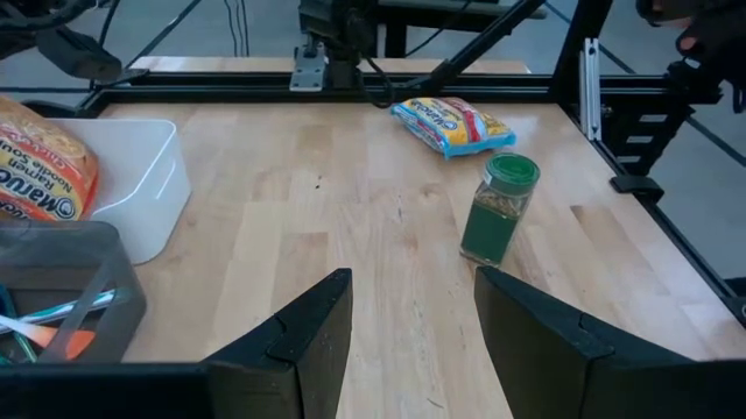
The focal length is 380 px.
Drag the green-lidded spice jar horizontally toward the nearest side edge of the frame. Which of its sides is at the front, right or left?
Answer: Right.
Of the green-lidded spice jar and the packet at pixel x=457, y=129, is the packet at pixel x=457, y=129 the one that isn't nearer the camera?
Answer: Yes.
Moving the green-lidded spice jar which way, right or left, would make it less off-centre in the picture?
Answer: Left.
